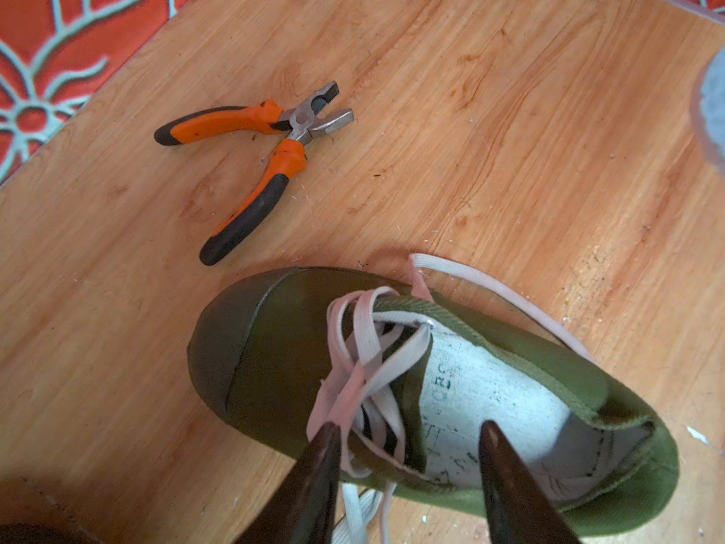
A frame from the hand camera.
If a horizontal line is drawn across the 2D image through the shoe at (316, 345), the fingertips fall below it.
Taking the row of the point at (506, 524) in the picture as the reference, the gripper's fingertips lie above it.
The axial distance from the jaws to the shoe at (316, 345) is 2.6 in.
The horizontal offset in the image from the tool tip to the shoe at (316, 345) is 1.9 in left.
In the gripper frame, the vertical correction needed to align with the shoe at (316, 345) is 0.9 in down.
